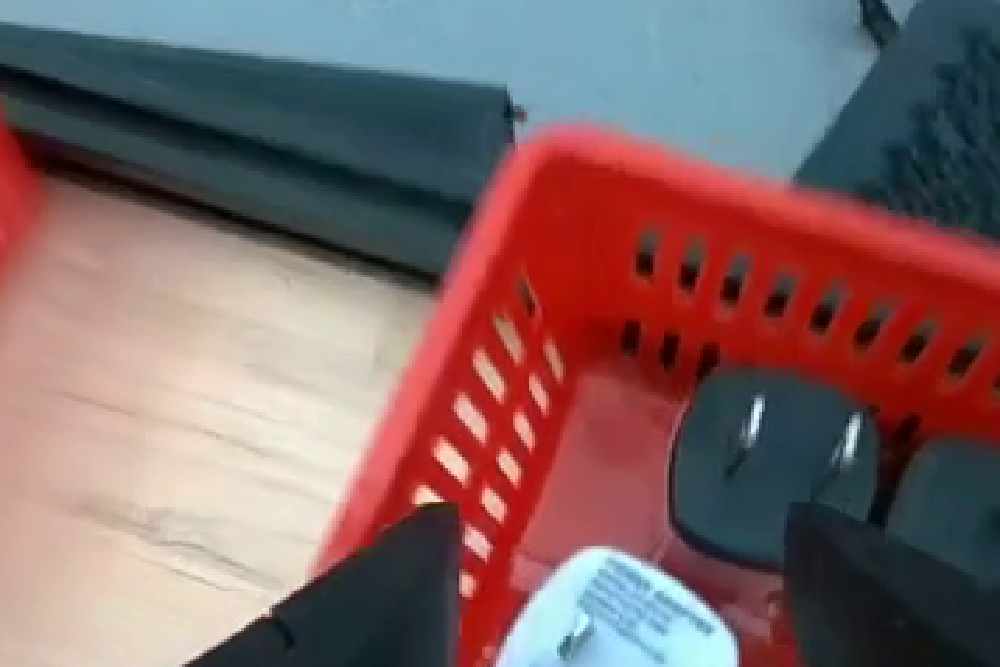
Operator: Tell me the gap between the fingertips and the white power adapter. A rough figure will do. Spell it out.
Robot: two centimetres
